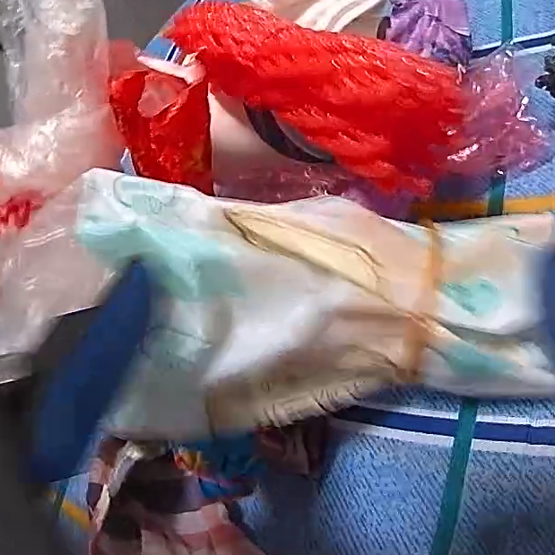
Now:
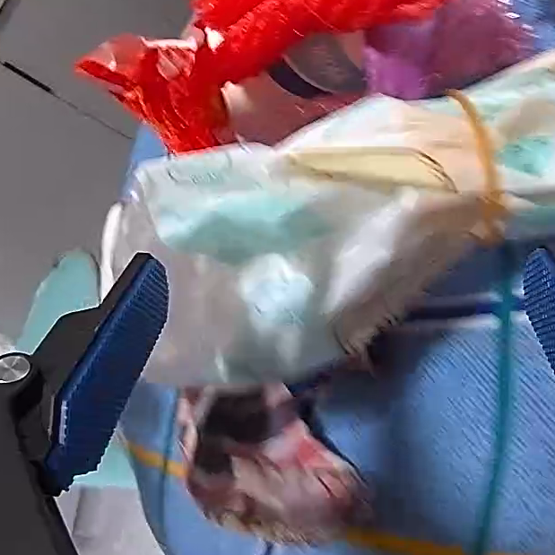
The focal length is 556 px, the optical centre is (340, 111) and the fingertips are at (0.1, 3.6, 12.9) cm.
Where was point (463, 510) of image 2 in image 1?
out of view
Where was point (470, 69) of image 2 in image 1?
[471, 167]
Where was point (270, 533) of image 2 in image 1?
out of view
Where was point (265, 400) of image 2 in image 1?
[178, 469]
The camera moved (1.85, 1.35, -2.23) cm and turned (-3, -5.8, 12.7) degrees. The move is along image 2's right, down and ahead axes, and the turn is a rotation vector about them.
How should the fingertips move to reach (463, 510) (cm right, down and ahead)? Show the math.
Match in image 1: out of view, so can't triangulate
Estimated depth ≈ 13.2 cm
Right of the camera ≈ 3.7 cm
Down from the camera ≈ 12.0 cm
Offset = (right, down, depth) - fingertips = (3.7, 12.0, 13.2) - (0.1, 3.6, 12.9) = (3.6, 8.4, 0.3) cm
Is that point where the fingertips would close? no
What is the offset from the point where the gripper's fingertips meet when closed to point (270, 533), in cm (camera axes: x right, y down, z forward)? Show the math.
Match in image 1: out of view, so can't triangulate
Estimated depth ≈ 14.5 cm
Right of the camera ≈ -2.3 cm
Down from the camera ≈ 14.1 cm
Offset = (right, down, depth) - fingertips = (-2.3, 14.1, 14.5) - (0.1, 3.6, 12.9) = (-2.4, 10.5, 1.6) cm
Is that point where the fingertips would close? no
